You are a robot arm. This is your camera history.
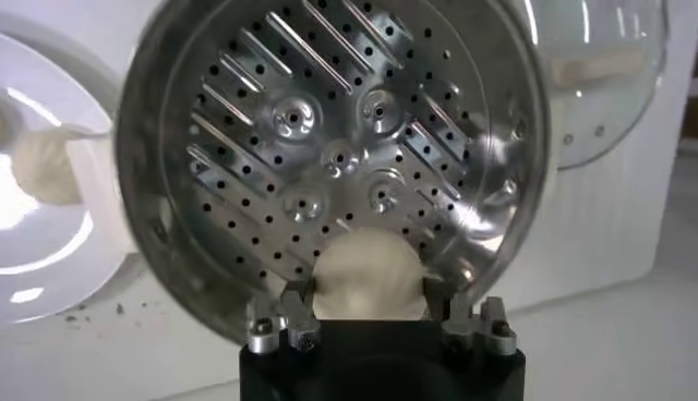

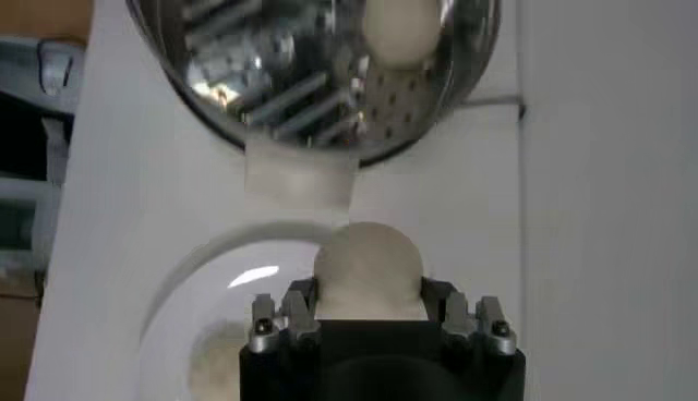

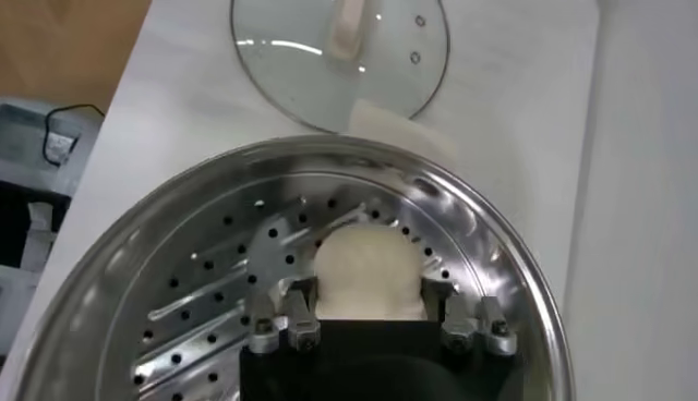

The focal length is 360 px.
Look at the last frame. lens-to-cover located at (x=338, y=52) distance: 0.414 metres
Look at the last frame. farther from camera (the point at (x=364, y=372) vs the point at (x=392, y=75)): The point at (x=392, y=75)
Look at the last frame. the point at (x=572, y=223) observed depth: 0.487 metres
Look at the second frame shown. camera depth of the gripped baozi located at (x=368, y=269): 0.217 metres
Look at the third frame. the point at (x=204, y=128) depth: 0.411 metres
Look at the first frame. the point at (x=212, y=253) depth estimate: 0.304 metres
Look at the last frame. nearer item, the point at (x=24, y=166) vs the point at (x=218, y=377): The point at (x=218, y=377)
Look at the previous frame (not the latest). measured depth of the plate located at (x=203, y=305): 0.409 metres
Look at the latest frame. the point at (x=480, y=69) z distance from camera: 0.487 metres
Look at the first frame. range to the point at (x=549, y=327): 0.558 metres
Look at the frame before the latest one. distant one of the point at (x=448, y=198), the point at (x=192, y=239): The point at (x=448, y=198)
